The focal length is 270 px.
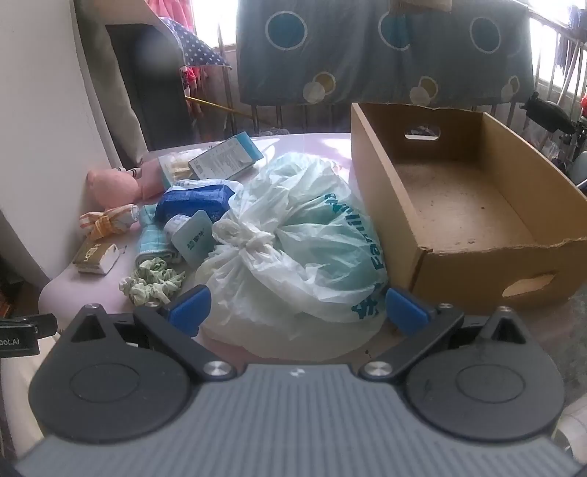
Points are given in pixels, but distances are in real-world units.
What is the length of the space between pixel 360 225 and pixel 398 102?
125.3cm

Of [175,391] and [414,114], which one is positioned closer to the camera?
[175,391]

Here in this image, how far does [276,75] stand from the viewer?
1.21m

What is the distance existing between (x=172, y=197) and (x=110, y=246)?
0.454 ft

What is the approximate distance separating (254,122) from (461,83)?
116.2cm

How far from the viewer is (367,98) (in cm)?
123.8

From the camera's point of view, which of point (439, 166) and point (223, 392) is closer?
point (223, 392)

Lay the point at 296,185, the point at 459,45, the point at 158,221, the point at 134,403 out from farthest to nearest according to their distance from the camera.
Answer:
the point at 459,45
the point at 158,221
the point at 296,185
the point at 134,403

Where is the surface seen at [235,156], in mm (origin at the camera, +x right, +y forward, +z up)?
(-127, 503, 166)

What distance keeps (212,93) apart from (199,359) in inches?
65.81

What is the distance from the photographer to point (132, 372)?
0.05m

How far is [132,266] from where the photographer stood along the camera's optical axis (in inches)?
15.14

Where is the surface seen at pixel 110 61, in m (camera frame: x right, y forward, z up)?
(-0.496, 0.463, 0.469)

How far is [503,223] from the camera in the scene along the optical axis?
1.154ft

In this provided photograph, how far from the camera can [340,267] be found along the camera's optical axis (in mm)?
240

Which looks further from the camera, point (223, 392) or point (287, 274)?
point (287, 274)

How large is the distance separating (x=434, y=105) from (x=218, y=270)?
4.659ft

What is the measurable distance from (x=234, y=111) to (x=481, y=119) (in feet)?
4.38

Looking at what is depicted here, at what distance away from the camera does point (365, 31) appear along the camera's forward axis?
100.7 centimetres

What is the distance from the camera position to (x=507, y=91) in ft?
3.34

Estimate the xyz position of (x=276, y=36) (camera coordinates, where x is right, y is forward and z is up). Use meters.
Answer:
(-0.120, 1.074, 1.016)

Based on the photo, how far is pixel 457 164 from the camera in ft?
1.59

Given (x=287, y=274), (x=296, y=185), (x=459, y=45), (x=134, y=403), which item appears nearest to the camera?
(x=134, y=403)
